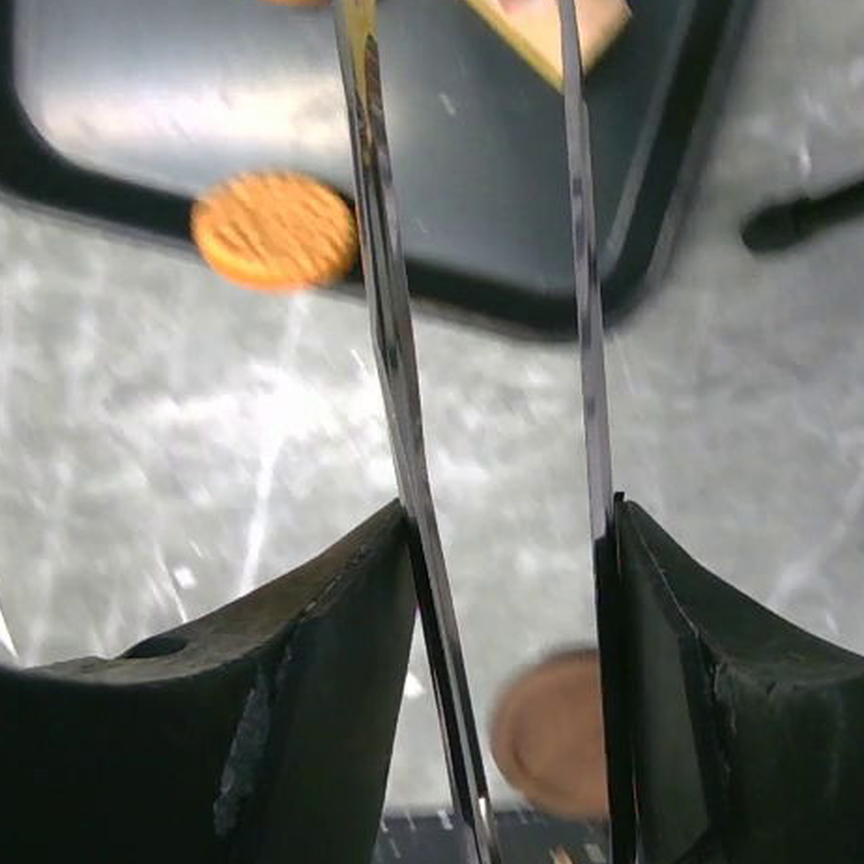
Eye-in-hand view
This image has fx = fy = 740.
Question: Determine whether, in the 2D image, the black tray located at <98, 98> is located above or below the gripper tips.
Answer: above

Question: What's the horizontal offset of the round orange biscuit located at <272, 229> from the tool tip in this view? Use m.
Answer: 0.080 to the left

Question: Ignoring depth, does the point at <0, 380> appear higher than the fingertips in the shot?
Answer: yes

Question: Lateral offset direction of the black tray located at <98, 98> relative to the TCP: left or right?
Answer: left

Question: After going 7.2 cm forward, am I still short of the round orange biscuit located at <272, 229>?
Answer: yes

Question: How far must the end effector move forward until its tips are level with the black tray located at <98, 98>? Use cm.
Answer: 15.8

